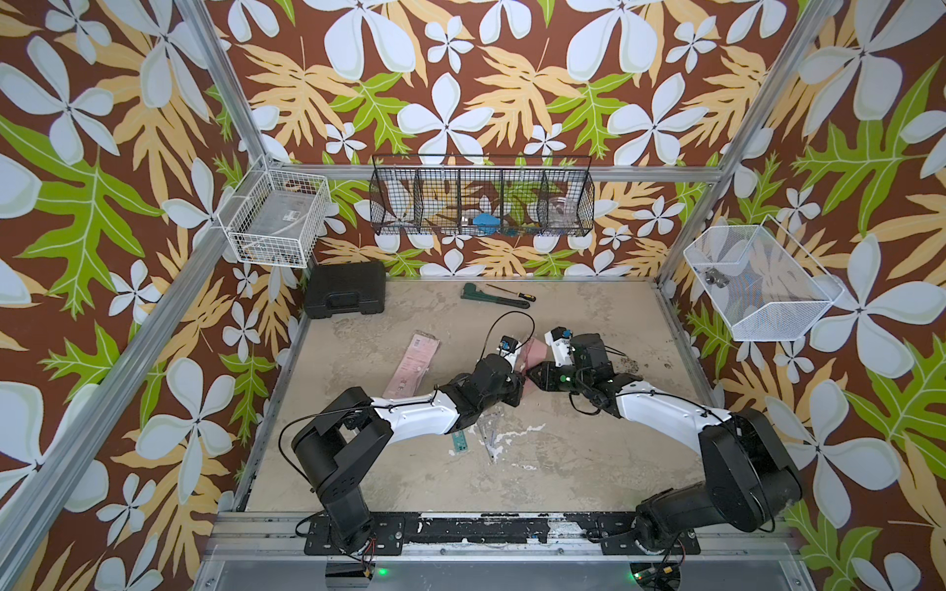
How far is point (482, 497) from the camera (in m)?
0.811
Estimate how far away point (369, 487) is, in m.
0.824
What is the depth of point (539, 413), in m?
0.933
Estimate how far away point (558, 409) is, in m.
0.941
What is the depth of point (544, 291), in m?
1.204
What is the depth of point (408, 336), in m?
1.089
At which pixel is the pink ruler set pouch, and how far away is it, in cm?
(408, 376), 98.5 cm
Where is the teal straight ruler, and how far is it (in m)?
(460, 440), 0.889 m
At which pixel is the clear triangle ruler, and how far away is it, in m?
(488, 425), 0.910 m
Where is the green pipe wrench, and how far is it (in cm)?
(471, 291), 117.9 cm
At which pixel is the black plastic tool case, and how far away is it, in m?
(354, 287), 1.188 m
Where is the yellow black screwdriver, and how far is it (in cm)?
(531, 298), 116.1 cm
